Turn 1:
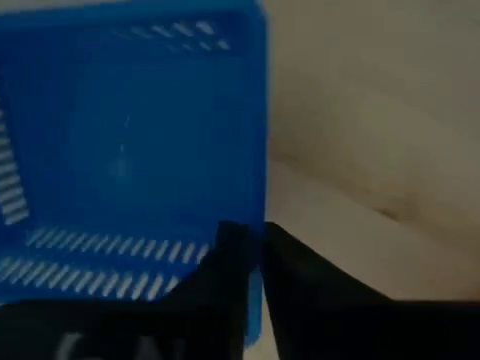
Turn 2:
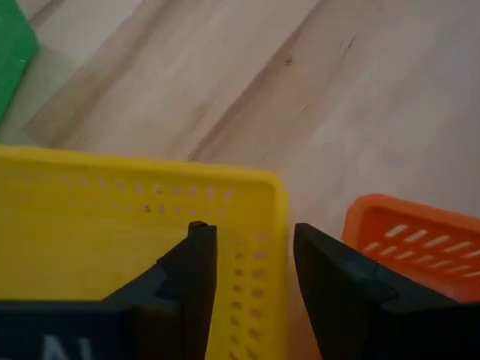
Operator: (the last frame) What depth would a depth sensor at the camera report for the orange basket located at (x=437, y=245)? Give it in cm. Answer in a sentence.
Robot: That's 14.1 centimetres.
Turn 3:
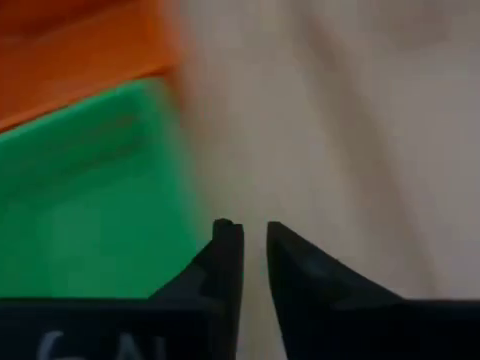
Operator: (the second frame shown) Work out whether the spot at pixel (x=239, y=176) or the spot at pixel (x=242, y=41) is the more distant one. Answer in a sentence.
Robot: The spot at pixel (x=242, y=41) is further away.
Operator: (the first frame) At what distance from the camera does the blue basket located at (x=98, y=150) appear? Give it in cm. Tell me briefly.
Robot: Roughly 17.1 centimetres.
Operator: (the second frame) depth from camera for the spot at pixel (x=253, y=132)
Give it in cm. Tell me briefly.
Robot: 19.2 centimetres.
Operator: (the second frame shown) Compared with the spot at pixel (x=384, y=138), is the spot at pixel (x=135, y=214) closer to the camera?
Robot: yes
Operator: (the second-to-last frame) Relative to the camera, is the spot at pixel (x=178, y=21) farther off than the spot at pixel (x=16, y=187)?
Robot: yes
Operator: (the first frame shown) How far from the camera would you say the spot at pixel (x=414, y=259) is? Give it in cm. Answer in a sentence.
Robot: I'd estimate 16.7 centimetres.
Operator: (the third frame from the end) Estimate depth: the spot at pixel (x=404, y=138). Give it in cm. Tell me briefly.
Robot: About 15.6 centimetres from the camera.
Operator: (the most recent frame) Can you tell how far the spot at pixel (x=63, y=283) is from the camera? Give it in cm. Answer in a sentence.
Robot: It's 20.7 centimetres away.
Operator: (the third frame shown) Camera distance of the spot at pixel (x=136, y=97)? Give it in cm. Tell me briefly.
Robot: About 18.2 centimetres.
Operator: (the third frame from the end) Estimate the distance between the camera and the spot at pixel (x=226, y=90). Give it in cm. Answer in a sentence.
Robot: The camera is 15.1 centimetres from the spot at pixel (x=226, y=90).
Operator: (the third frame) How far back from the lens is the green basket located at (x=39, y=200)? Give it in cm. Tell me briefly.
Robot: Around 22.6 centimetres.
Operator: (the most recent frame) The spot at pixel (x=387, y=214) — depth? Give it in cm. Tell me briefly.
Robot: Maybe 20.0 centimetres.
